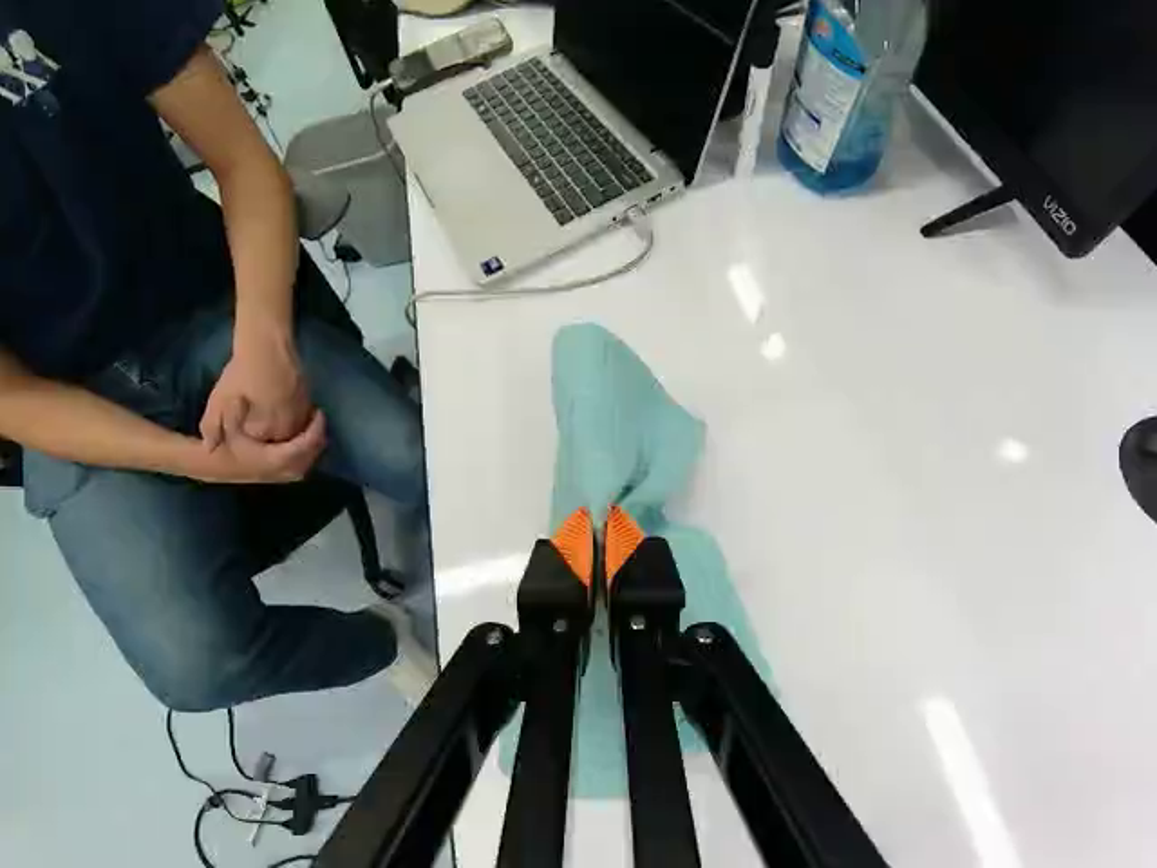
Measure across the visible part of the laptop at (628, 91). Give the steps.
Real size: about 32.0 cm
Edge pixels: (425, 194), (743, 34)
Size in the image = sqrt((743 - 425)^2 + (194 - 34)^2) = 356 px
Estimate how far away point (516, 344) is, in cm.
37.0
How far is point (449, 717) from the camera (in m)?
0.10
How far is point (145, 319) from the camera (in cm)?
53.4
